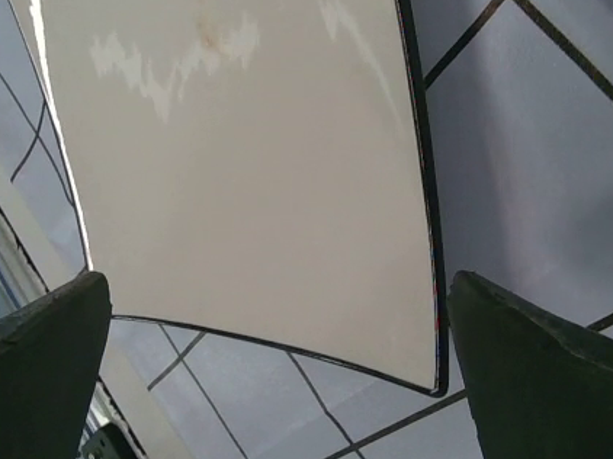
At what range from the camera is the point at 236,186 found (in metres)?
0.23

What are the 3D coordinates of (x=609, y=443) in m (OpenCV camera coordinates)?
(0.042, 0.030, 0.080)

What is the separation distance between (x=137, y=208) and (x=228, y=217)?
0.06 meters

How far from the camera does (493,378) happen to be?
0.397 ft

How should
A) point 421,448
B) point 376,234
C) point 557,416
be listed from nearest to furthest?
point 557,416, point 376,234, point 421,448

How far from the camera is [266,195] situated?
0.22 m

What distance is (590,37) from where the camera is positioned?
0.14 metres

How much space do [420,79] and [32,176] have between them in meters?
0.29

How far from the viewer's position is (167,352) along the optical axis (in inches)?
12.55

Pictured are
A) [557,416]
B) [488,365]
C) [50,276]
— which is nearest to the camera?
[557,416]

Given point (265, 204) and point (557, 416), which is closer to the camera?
point (557, 416)

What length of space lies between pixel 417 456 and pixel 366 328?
0.182 feet

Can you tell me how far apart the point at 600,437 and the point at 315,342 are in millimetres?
152

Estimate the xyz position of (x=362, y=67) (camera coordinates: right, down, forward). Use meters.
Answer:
(0.017, -0.050, 0.176)

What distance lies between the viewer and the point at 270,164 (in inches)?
8.51

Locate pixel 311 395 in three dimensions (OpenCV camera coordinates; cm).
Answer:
(0.2, 7.2, 24.8)

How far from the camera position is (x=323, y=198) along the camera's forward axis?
8.08 inches

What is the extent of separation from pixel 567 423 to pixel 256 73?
0.507ft

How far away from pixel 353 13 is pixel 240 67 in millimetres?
54

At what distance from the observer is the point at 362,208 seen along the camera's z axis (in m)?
0.20

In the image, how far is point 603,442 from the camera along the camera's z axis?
81mm

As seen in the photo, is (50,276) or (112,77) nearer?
(112,77)

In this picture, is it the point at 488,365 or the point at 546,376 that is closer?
the point at 546,376
